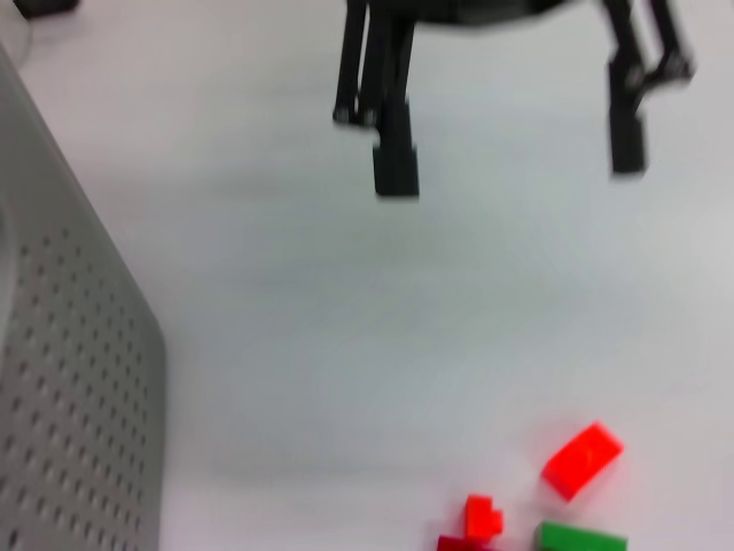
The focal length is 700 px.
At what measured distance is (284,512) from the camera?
0.929 ft

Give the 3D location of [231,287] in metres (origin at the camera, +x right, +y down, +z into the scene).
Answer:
(-0.062, 0.004, 0.340)

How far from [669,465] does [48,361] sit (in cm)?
23.5

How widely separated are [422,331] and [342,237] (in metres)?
0.066

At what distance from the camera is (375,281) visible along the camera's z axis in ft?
1.107

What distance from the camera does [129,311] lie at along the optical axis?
269mm

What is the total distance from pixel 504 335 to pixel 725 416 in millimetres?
95

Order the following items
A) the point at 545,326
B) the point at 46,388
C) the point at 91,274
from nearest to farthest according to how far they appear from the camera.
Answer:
the point at 46,388 < the point at 91,274 < the point at 545,326

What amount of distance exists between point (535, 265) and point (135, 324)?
0.184 m

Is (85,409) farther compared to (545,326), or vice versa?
(545,326)

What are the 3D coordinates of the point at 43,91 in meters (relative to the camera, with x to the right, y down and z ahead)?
(-0.188, -0.112, 0.420)

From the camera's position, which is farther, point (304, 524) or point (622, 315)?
point (622, 315)

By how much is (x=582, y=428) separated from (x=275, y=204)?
0.606 ft

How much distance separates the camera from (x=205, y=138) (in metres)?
0.393

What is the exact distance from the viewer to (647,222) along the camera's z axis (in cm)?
34.7

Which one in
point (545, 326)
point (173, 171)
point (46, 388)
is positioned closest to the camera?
point (46, 388)

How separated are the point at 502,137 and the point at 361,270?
0.113 meters

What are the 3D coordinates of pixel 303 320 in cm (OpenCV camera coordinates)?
(-2.6, 1.9, 32.9)

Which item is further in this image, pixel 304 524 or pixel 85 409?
pixel 304 524

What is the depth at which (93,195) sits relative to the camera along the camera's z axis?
0.376 m

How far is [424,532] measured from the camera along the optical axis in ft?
0.907

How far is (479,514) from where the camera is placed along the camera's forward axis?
0.869ft

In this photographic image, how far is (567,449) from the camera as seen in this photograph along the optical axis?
278 millimetres
